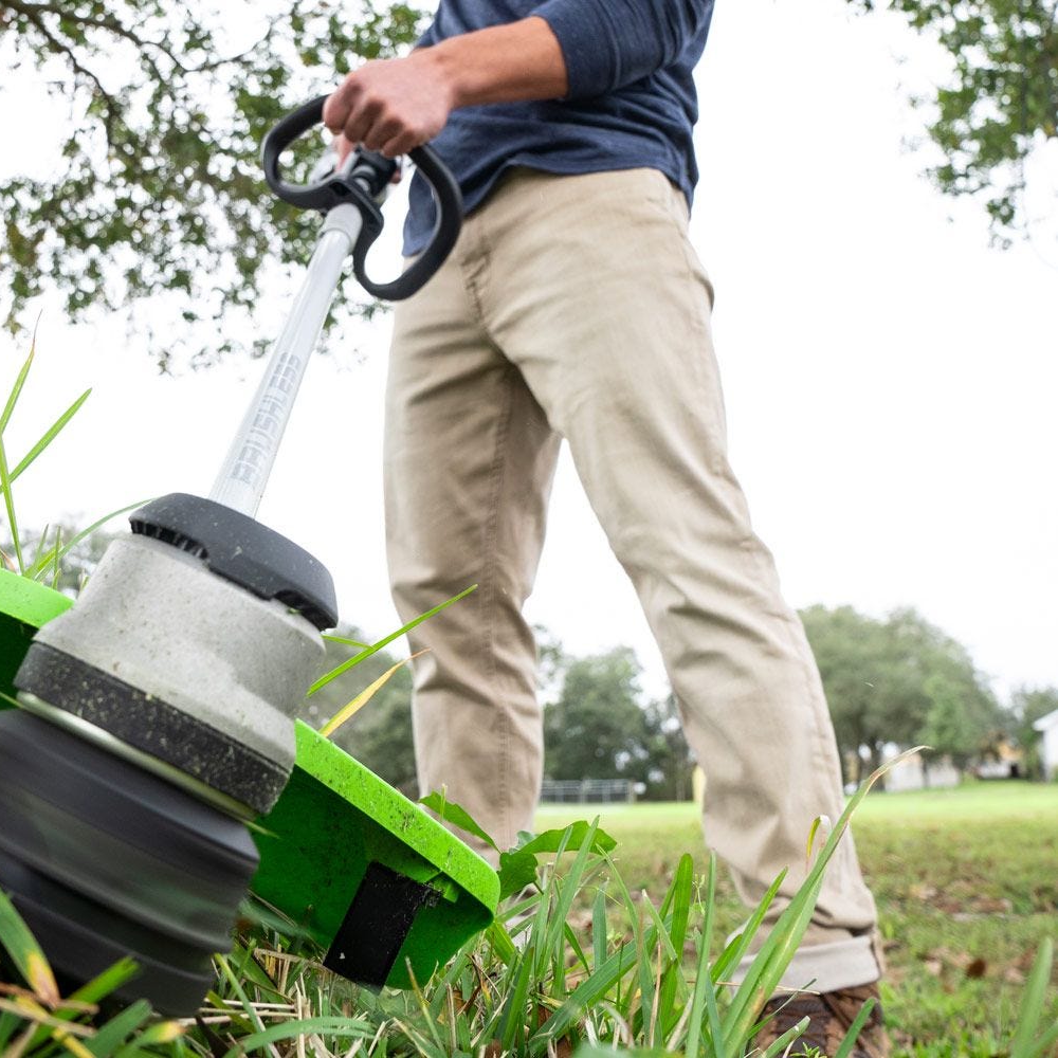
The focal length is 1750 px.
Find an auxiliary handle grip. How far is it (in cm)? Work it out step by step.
Location: (366, 201)
Endpoints: (266, 135), (445, 257)
Apparent size = sqrt((445 - 266)^2 + (257 - 135)^2) = 217 px
Physical size ≈ 19.6 cm
Distance from the camera = focal length * physical size / apparent size = 1750 * 19.6 / 217 = 158.1 cm
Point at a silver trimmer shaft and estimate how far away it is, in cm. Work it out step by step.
Location: (286, 369)
Endpoints: (231, 507), (349, 202)
Apparent size = sqrt((349 - 231)^2 + (507 - 202)^2) = 327 px
Physical size ≈ 23.9 cm
Distance from the camera = focal length * physical size / apparent size = 1750 * 23.9 / 327 = 127.9 cm
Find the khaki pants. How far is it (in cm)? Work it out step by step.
Location: (656, 493)
Endpoints: (485, 210), (788, 983)
Apparent size = sqrt((788 - 485)^2 + (983 - 210)^2) = 830 px
Physical size ≈ 82.7 cm
Distance from the camera = focal length * physical size / apparent size = 1750 * 82.7 / 830 = 174.4 cm
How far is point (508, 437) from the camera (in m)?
1.940
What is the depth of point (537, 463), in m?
1.984
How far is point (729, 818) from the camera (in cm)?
161.2
